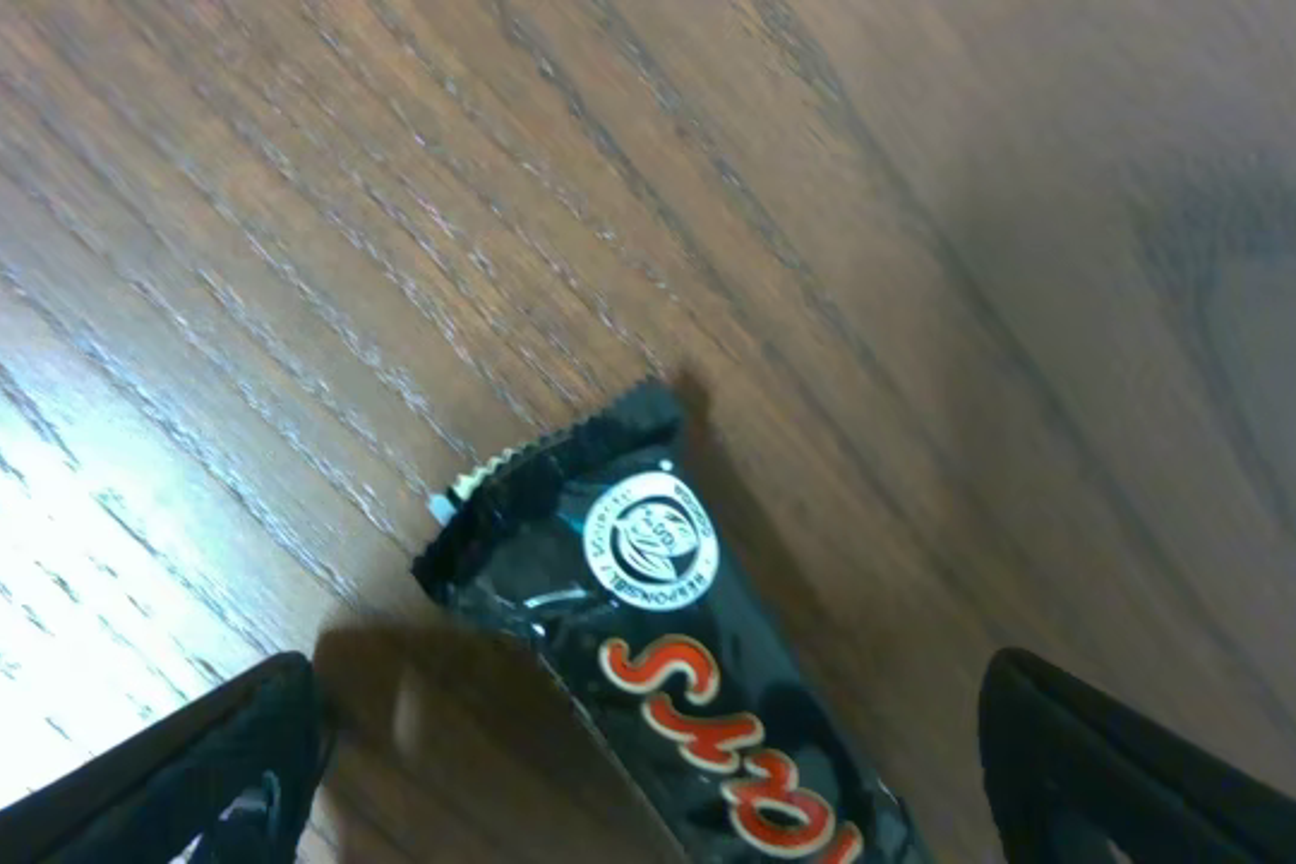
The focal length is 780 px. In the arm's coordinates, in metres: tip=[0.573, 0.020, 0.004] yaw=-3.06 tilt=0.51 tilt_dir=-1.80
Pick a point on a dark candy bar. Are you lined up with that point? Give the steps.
Dark candy bar: at (579, 562)
Spot straight below the gripper: (636, 714)
Error right in the image ~ -0.008 m
Error up in the image ~ 0.019 m
Image right, in the arm's axes = (cos(yaw), sin(yaw)) = (cos(-3.06), sin(-3.06)) = (-0.997, -0.082)
Image up, in the arm's axes = (-sin(yaw), cos(yaw)) = (0.082, -0.997)
Move = error right * image right + error up * image up = -0.008 * (-0.997, -0.082) + 0.019 * (0.082, -0.997) = (0.010, -0.018) m
Goal = tip + move = (0.573, 0.020) + (0.010, -0.018) = (0.583, 0.002) m
Distance to move = sqrt(0.010**2 + (-0.018)**2) = 0.021 m
Lined up (within 0.02 m)? 0.021 >= 0.02, so no
